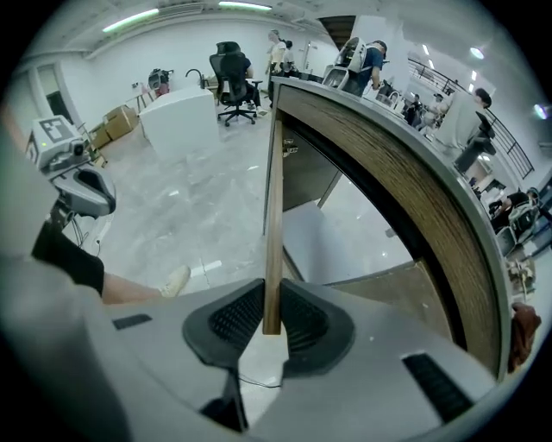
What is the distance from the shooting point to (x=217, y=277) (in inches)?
26.74

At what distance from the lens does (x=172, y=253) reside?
0.710 m

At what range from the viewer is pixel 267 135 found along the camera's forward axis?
5.242 ft

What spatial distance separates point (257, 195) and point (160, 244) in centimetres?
80.3

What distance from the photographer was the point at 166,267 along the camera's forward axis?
0.658 metres

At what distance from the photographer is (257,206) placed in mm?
962

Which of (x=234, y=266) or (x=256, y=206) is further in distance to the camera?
(x=256, y=206)

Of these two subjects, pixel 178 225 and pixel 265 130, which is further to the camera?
pixel 265 130

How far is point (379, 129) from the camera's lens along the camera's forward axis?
0.100 meters

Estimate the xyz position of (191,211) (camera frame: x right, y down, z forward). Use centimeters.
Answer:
(-61.4, -3.0, 88.5)

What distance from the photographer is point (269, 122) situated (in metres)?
1.894

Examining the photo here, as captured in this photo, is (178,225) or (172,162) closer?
(178,225)

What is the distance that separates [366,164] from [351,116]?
0.202ft

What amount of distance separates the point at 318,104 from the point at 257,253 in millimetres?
761

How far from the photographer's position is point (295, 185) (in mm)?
522

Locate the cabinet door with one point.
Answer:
(273, 198)

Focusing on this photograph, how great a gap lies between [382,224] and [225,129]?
226.6 cm

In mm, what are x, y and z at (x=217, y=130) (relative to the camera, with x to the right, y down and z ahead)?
(-629, -959, 1248)
